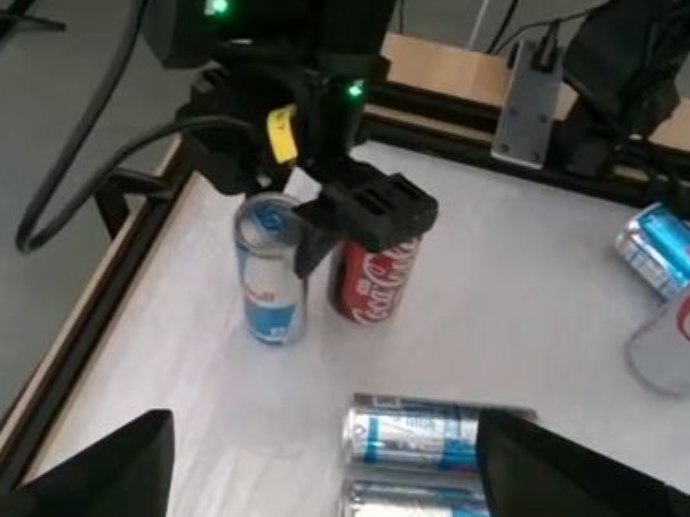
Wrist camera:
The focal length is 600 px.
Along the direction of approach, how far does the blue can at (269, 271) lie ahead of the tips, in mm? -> approximately 301 mm
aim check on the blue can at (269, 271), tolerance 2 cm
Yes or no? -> no
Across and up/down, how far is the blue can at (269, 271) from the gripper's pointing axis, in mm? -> 9 mm left, 46 mm down
